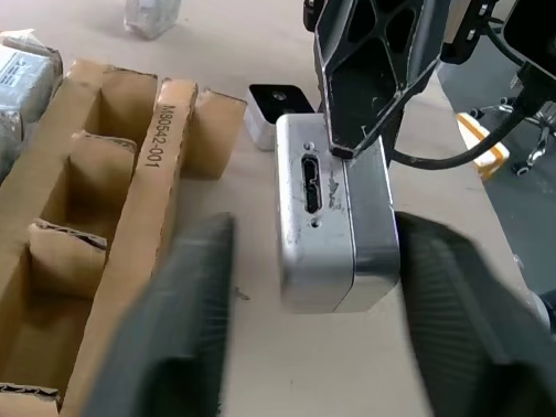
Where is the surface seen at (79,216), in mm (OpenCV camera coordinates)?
(-87, 4, 189)

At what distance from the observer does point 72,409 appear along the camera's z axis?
11.7 cm

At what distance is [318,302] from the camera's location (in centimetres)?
10.3

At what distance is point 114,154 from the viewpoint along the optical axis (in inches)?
6.82

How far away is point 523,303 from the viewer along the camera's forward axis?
7.2 cm

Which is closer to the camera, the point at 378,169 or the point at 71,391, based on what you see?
the point at 378,169

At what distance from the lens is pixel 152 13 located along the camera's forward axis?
0.947 feet

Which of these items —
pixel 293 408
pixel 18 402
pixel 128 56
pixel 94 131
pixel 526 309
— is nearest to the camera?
pixel 526 309

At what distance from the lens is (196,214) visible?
0.722ft

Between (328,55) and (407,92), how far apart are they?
0.02 metres

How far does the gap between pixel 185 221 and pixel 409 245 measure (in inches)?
5.63

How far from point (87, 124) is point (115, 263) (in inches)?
3.04

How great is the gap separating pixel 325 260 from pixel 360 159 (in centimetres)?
2.5

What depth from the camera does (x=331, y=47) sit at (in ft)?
0.29

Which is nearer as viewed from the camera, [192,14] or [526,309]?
[526,309]

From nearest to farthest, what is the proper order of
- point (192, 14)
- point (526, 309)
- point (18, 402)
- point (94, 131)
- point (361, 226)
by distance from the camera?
point (526, 309)
point (361, 226)
point (18, 402)
point (94, 131)
point (192, 14)

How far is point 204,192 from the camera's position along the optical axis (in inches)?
9.13

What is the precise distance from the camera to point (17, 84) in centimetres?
17.1

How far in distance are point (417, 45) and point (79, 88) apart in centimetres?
16.5

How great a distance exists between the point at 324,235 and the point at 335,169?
0.02 metres

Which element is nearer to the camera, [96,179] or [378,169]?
[378,169]

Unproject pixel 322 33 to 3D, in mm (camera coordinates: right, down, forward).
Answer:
(10, -38, 93)

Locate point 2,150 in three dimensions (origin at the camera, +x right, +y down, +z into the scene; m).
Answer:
(-0.102, -0.021, 0.156)
